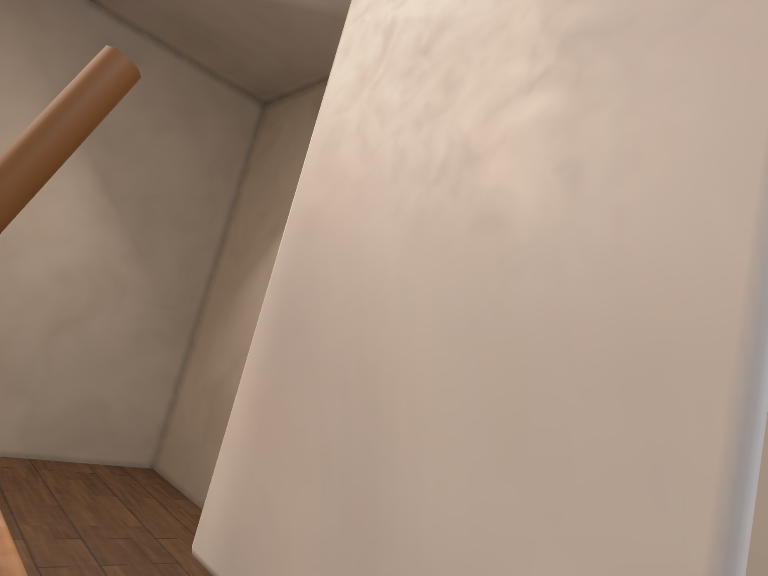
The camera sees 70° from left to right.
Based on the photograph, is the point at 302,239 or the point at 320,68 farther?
the point at 320,68

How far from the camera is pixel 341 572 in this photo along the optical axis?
25.7 cm

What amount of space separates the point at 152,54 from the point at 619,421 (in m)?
3.821

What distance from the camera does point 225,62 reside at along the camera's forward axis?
3.446 m

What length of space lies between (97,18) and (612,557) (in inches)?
150.29

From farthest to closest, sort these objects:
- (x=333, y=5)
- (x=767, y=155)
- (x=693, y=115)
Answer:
(x=333, y=5), (x=693, y=115), (x=767, y=155)

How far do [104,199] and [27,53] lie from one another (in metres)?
0.833

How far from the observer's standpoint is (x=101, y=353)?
326.1 centimetres

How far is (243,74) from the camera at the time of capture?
354.0cm

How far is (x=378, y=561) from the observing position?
0.243 meters

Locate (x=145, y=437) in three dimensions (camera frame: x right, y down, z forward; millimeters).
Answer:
(-1493, 936, 3452)

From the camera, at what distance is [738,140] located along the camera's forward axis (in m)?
0.186

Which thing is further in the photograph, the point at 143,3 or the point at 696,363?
the point at 143,3

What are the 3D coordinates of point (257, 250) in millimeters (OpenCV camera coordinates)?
(-767, -227, 3343)

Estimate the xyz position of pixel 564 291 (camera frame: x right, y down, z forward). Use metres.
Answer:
(0.071, 0.001, 0.217)

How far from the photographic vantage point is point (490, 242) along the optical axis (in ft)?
0.824

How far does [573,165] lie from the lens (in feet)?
0.759

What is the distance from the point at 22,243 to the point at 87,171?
0.532 m

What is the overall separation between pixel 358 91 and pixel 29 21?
11.293ft

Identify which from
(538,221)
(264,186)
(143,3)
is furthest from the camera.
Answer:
(264,186)

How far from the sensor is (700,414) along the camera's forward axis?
170 millimetres

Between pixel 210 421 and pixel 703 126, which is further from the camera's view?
pixel 210 421

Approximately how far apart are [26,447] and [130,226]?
1356 mm
